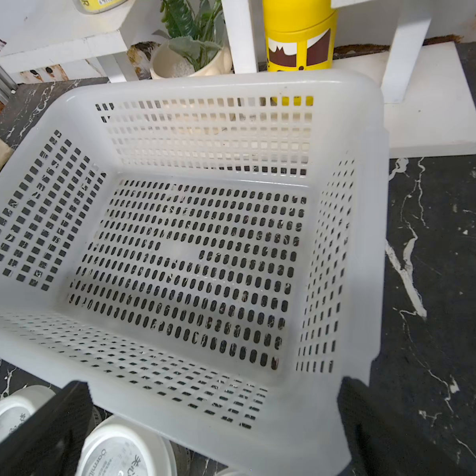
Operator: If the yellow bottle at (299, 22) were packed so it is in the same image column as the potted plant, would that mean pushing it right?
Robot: no
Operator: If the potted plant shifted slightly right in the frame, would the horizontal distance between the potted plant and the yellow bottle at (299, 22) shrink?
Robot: yes
